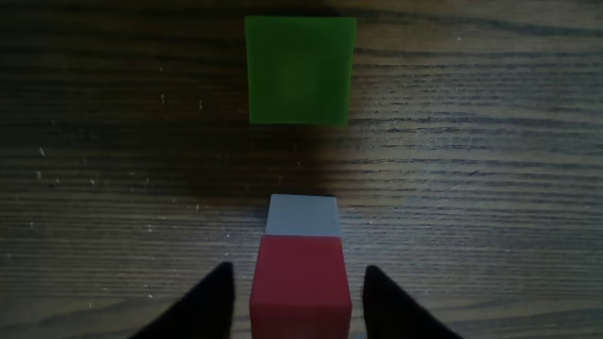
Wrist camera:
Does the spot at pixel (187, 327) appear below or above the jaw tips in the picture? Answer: below
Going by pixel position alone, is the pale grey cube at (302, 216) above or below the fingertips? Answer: above
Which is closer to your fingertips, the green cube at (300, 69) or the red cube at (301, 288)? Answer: the red cube
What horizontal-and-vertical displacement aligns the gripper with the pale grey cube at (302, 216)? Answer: right 0.1 centimeters, then up 1.2 centimeters
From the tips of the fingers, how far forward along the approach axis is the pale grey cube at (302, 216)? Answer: roughly 1.9 centimeters
